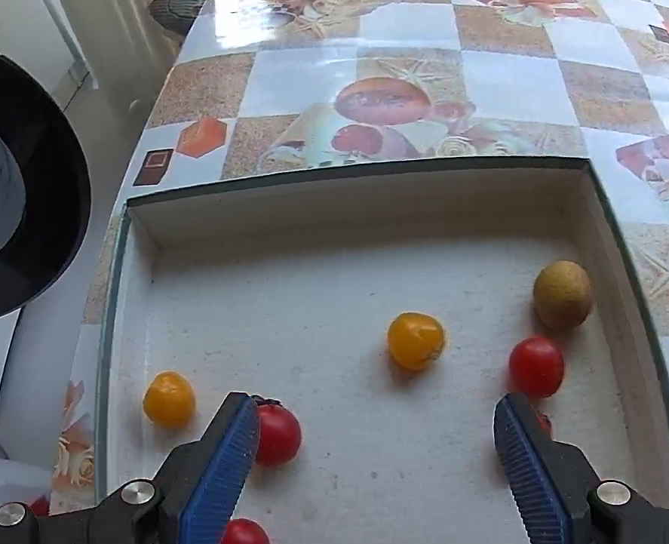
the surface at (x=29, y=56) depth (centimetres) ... 90.2
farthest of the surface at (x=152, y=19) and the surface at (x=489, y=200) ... surface at (x=152, y=19)
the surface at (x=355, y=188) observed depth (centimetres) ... 19.5
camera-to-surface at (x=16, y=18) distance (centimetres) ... 80.8
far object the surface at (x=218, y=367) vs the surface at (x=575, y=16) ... surface at (x=575, y=16)
